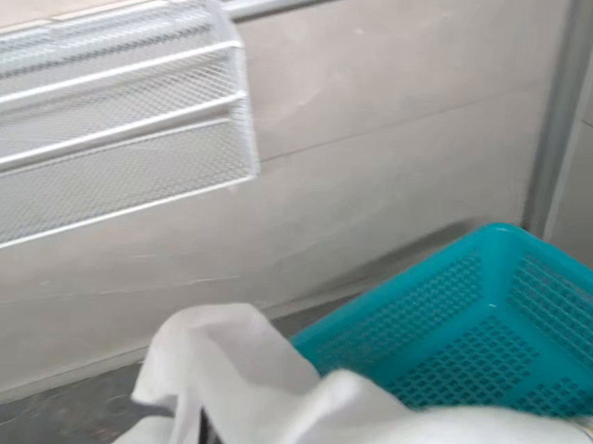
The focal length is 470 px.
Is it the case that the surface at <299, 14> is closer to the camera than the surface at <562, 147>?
Yes
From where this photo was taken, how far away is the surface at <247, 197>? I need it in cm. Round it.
About 57 centimeters.
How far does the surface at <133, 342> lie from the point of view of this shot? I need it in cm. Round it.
Somewhere near 64 centimeters.
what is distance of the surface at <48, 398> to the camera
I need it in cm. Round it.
I'd say 61 centimeters.
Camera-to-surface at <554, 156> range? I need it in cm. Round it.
Roughly 67 centimeters from the viewpoint.
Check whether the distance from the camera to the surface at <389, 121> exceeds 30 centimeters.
Yes
